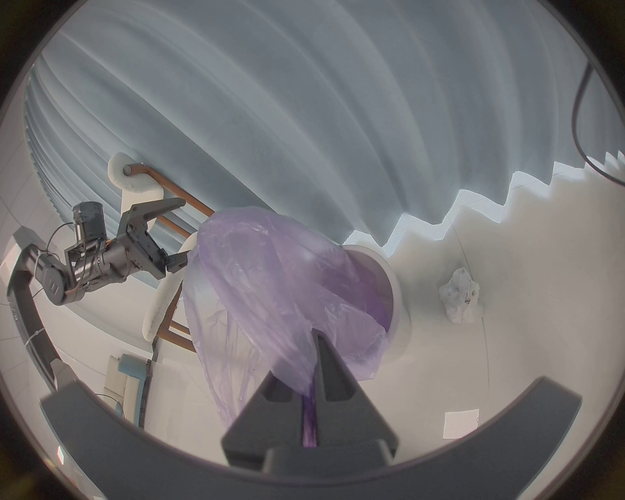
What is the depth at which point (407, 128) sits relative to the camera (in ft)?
0.768

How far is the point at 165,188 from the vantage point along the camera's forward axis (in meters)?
0.403

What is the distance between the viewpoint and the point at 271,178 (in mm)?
410

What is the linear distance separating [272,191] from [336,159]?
0.638ft

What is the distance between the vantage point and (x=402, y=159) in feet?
1.020

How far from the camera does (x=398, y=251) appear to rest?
48.8 cm

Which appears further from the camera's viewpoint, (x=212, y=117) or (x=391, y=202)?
(x=391, y=202)

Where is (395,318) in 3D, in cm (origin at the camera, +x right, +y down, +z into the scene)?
(9.9, 8.2, 18.2)

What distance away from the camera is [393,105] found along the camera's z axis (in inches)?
8.30

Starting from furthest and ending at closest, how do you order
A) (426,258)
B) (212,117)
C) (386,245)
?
(386,245), (426,258), (212,117)

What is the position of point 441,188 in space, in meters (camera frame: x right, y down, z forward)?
(0.299, -0.144, 0.319)

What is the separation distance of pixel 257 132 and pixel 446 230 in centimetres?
57.1

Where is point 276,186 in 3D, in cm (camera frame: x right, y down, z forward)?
(-9.5, -17.0, 42.5)

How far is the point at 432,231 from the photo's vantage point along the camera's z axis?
0.441m

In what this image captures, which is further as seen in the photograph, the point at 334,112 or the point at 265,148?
the point at 265,148

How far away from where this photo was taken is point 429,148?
25.1 cm

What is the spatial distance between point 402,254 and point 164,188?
80.3cm

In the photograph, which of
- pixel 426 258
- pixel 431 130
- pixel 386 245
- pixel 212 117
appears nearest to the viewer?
pixel 431 130

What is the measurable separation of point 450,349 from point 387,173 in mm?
440

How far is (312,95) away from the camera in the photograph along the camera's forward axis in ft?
0.804

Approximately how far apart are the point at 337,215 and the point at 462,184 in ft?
1.269

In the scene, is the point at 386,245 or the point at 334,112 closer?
the point at 334,112

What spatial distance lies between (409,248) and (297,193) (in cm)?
36.9
